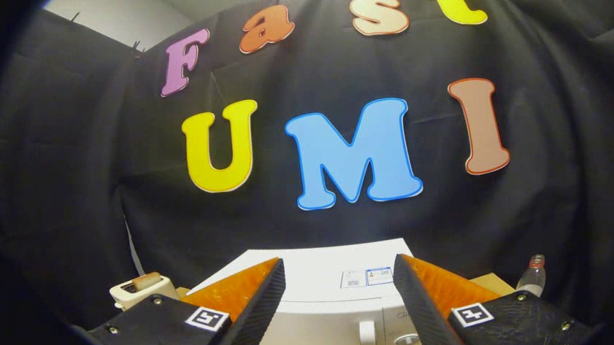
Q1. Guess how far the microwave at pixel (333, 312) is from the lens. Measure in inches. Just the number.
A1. 11.0

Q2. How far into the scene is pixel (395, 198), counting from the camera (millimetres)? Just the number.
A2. 564

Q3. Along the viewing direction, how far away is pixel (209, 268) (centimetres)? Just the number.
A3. 73.6

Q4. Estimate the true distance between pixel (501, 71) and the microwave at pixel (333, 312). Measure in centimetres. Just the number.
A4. 78.3

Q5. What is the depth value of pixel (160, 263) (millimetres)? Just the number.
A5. 790

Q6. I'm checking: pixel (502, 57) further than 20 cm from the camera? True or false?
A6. true

